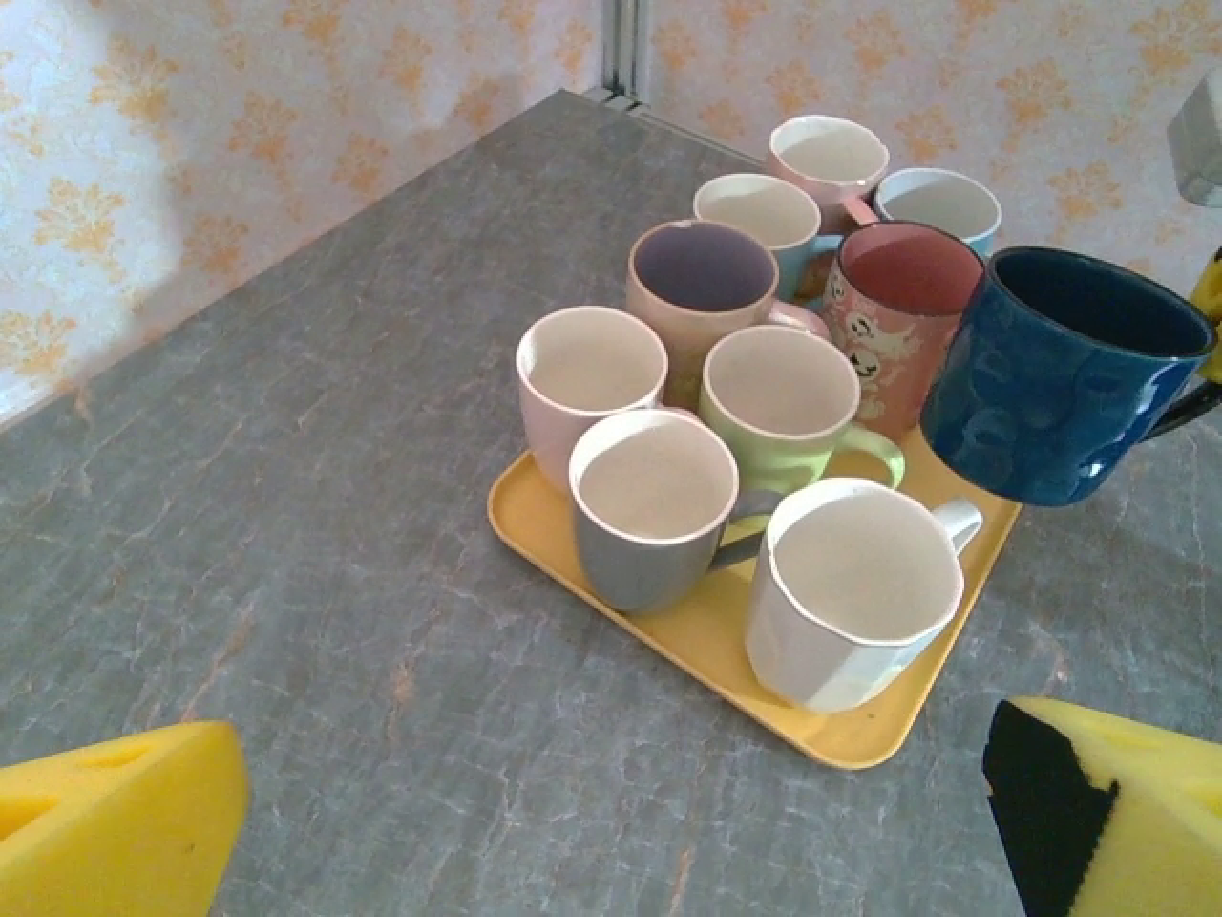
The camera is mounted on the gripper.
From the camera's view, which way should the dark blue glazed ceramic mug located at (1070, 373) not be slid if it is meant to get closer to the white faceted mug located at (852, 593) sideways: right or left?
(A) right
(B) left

(A)

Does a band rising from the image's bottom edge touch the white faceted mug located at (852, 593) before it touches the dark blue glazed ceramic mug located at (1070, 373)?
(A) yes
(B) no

(A)

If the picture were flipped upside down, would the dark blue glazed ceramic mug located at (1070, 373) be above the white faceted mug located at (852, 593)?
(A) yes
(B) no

(B)

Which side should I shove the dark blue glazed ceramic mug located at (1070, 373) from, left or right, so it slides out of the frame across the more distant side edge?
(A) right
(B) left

(A)

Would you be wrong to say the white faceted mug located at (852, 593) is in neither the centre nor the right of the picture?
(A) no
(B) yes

(B)

